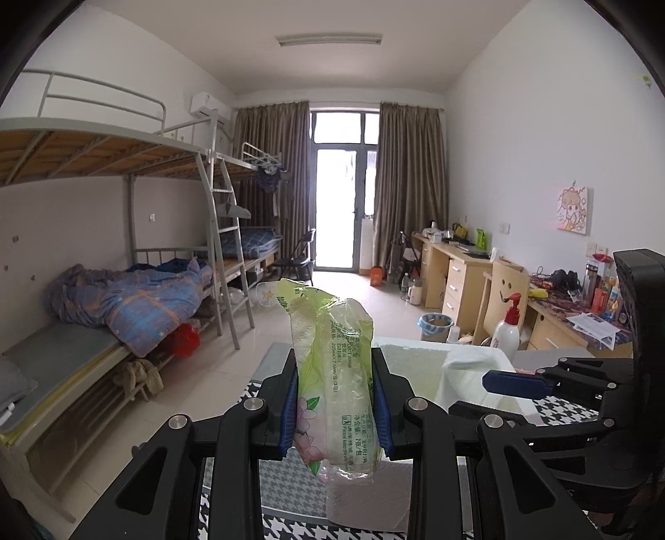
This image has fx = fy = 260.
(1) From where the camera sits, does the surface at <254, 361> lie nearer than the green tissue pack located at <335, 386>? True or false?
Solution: false
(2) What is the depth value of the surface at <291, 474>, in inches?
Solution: 10.1
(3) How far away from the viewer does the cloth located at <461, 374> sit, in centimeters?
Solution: 24.6
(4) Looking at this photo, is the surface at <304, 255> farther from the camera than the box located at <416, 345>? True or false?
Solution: true
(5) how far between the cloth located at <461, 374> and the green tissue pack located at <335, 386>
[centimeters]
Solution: 21.7
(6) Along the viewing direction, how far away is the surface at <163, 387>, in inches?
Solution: 48.4
